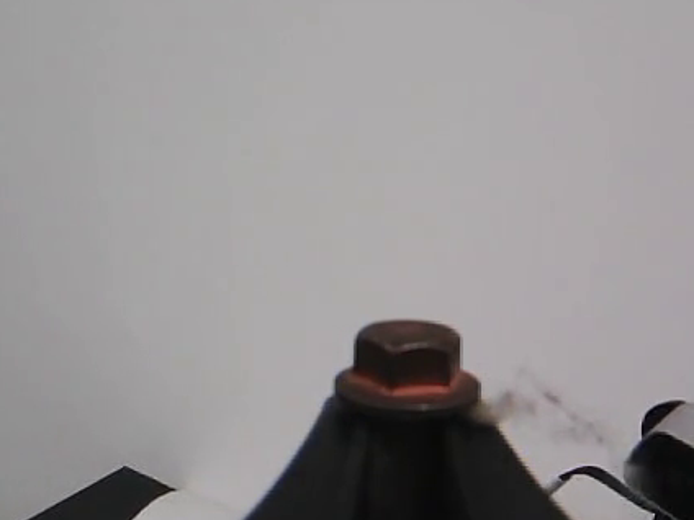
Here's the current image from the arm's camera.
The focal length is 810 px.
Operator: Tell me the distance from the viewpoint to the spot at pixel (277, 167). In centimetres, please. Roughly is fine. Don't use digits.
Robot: seventy centimetres
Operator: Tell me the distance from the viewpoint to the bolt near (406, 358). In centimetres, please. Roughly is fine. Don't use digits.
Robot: eleven centimetres
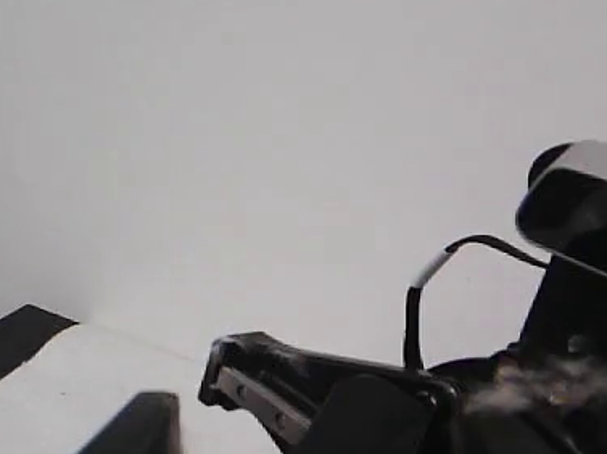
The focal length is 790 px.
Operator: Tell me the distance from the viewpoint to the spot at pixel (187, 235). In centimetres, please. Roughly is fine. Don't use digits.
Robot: seventy-three centimetres
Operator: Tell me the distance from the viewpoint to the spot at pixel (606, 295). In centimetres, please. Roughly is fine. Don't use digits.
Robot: nineteen centimetres
